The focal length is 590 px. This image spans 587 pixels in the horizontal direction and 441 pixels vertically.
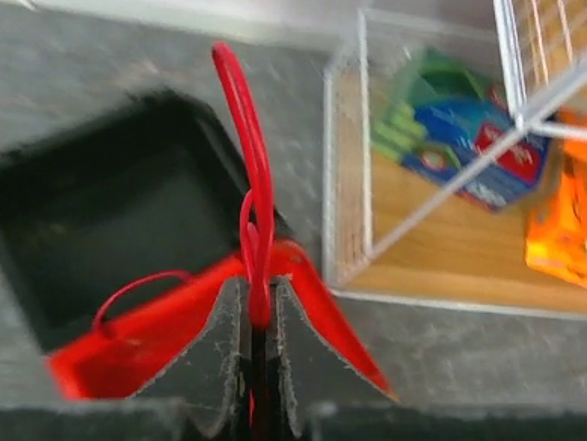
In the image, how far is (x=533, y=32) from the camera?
241 mm

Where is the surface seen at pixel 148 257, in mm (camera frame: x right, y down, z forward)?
(-103, 26, 413)

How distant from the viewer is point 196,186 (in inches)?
17.44

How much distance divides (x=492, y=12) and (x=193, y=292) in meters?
0.37

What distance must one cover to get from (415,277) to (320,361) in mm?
371

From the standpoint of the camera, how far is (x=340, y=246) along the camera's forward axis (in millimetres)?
440

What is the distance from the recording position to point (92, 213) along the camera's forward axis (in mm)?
414

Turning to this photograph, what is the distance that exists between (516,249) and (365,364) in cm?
17.5

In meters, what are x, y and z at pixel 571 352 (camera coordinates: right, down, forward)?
(0.222, 0.106, 0.479)

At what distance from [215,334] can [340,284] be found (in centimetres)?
32.6

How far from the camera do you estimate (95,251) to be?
40.5 centimetres

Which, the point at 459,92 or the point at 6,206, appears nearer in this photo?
the point at 6,206

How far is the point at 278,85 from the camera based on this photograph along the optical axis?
499 mm

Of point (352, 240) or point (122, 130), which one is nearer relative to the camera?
point (122, 130)

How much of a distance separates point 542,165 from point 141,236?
11.70 inches

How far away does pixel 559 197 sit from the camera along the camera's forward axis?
1.525ft

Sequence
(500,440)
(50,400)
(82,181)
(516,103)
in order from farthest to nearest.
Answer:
(82,181) → (50,400) → (516,103) → (500,440)

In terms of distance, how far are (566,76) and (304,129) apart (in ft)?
0.96

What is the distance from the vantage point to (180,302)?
0.33 metres

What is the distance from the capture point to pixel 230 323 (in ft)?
0.36

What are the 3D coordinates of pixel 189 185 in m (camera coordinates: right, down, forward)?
(-0.079, -0.027, 0.442)

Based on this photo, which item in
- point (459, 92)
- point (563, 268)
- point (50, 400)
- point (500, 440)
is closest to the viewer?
point (500, 440)

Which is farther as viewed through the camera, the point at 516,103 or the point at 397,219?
the point at 397,219
